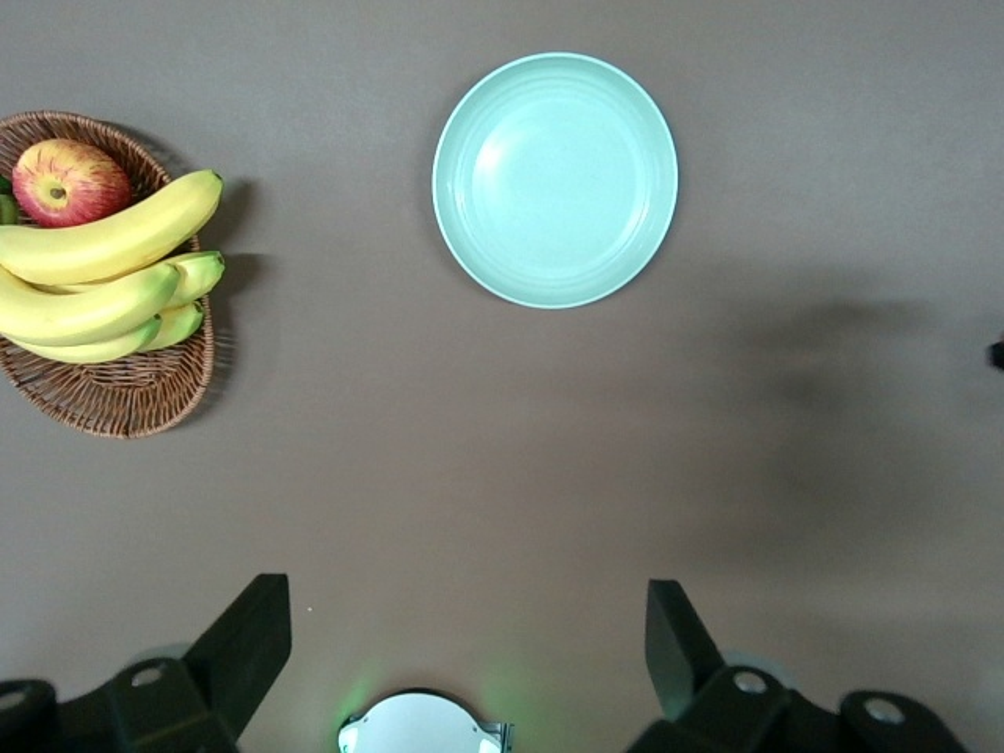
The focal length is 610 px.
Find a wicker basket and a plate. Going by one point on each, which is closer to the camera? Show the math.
Wicker basket: at (137, 396), depth ≈ 57.1 cm
Plate: at (556, 152), depth ≈ 50.4 cm
Depths: 50.4 < 57.1
Closer to the camera: plate
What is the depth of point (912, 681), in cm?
67.1
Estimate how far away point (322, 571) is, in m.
0.645
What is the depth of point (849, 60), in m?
0.480
